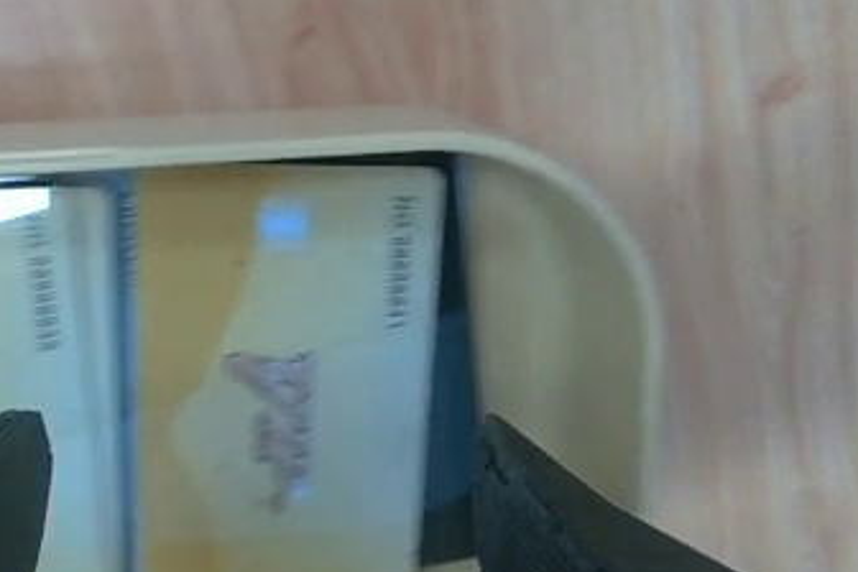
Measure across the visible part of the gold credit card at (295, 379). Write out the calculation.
Physical span: about 5.3 cm
Edge pixels: (139, 379), (427, 379)
Apparent span = 427 - 139 = 288 px
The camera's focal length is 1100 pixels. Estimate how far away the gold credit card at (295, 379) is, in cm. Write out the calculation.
Distance from the camera = focal length * physical span / apparent span = 1100 * 5.3 / 288 = 20.2 cm
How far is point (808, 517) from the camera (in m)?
0.234
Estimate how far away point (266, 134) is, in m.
0.179
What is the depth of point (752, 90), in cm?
20.6
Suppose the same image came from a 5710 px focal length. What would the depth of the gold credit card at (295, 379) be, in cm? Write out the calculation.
Distance from the camera = focal length * physical span / apparent span = 5710 * 5.3 / 288 = 105.1 cm
